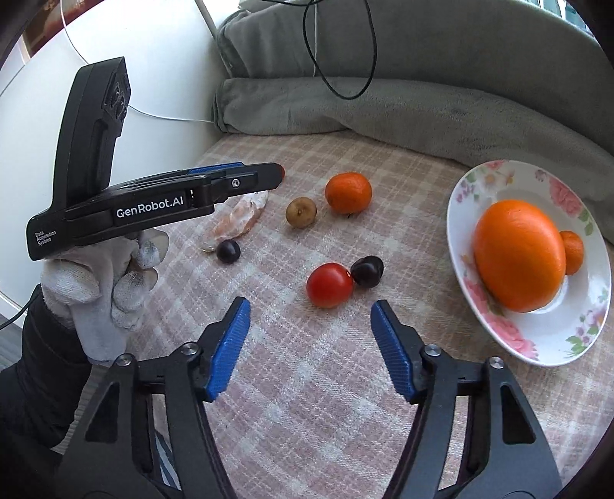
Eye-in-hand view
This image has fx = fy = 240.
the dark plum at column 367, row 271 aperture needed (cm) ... 2.5
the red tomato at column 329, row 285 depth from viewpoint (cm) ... 15.5
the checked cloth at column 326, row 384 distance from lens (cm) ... 13.9
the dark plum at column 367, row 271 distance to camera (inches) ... 6.3
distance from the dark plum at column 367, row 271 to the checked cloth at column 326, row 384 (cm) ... 8.3
